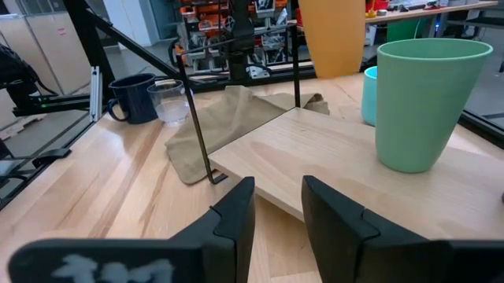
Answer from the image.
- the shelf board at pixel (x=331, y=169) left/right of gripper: right
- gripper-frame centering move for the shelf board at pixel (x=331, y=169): 79 millimeters to the right; 77 millimeters down
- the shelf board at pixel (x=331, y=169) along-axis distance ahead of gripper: 171 millimeters
